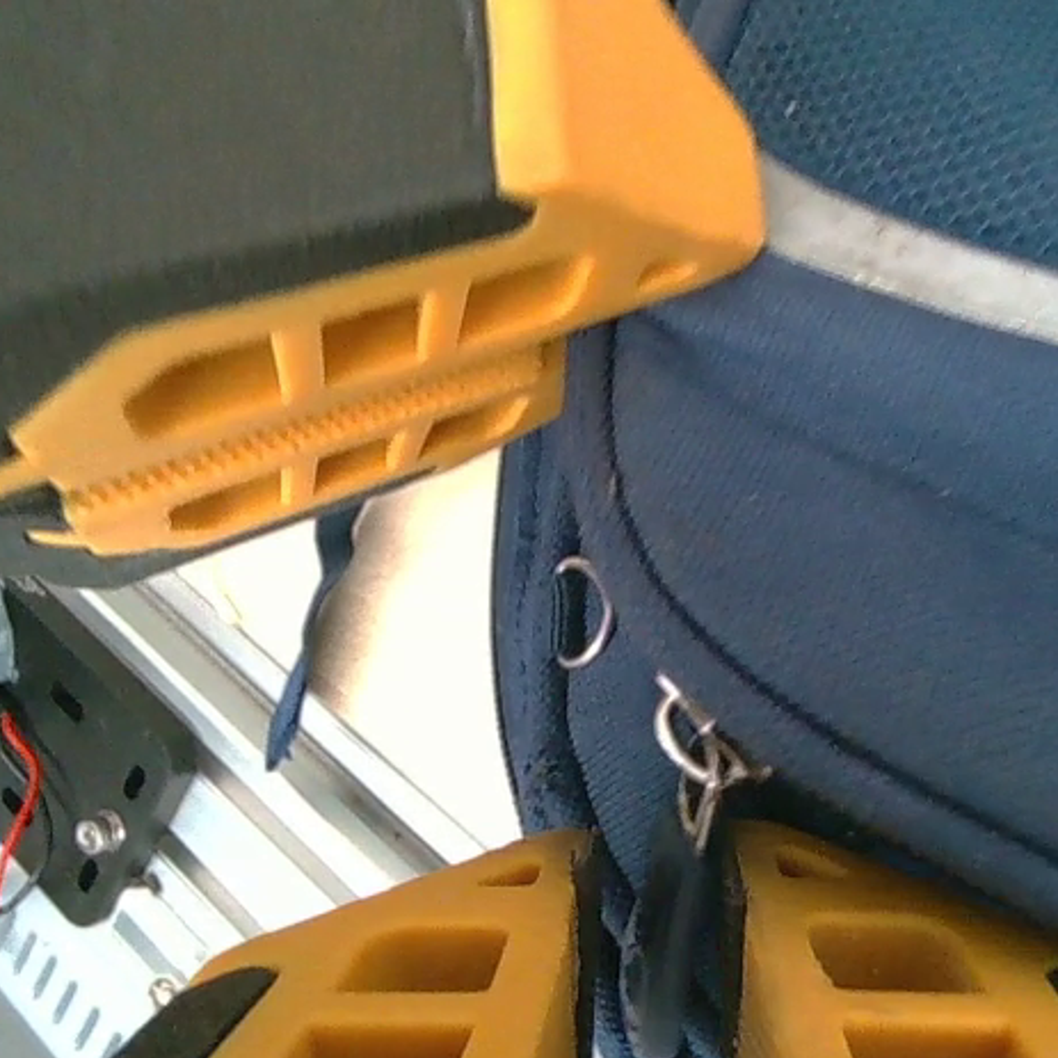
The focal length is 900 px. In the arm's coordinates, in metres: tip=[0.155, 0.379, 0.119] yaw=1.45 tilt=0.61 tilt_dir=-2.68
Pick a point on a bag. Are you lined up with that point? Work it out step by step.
Bag: pixel (988, 501)
Where the gripper would land if lowered straight down: (661, 867)
Offset right in the picture ≈ 0.033 m
Offset up in the picture ≈ 0.037 m
Picture right, in the arm's axes = (cos(yaw), sin(yaw)) = (cos(1.45), sin(1.45)) = (0.121, 0.993)
Picture up, in the arm's axes = (-sin(yaw), cos(yaw)) = (-0.993, 0.121)
Move = offset right * picture right + offset up * picture up = 0.033 * (0.121, 0.993) + 0.037 * (-0.993, 0.121) = (-0.033, 0.037) m
Target = tip + move = (0.155, 0.379) + (-0.033, 0.037) = (0.122, 0.416) m
Length of the move = sqrt((-0.033)^2 + 0.037^2) = 0.050 m
Lined up (within 0.02 m)? 0.050 >= 0.02, so no
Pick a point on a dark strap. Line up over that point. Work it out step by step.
Dark strap: pixel (327, 538)
Where the gripper would land if lowered straight down: (661, 867)
Offset right in the picture ≈ -0.126 m
Offset up in the picture ≈ 0.039 m
Picture right, in the arm's axes = (cos(yaw), sin(yaw)) = (cos(1.45), sin(1.45)) = (0.121, 0.993)
Picture up, in the arm's axes = (-sin(yaw), cos(yaw)) = (-0.993, 0.121)
Move = offset right * picture right + offset up * picture up = -0.126 * (0.121, 0.993) + 0.039 * (-0.993, 0.121) = (-0.054, -0.120) m
Target = tip + move = (0.155, 0.379) + (-0.054, -0.120) = (0.101, 0.259) m
Length of the move = sqrt((-0.054)^2 + (-0.120)^2) = 0.132 m
Lined up before the move (within 0.02 m)? 0.132 >= 0.02, so no
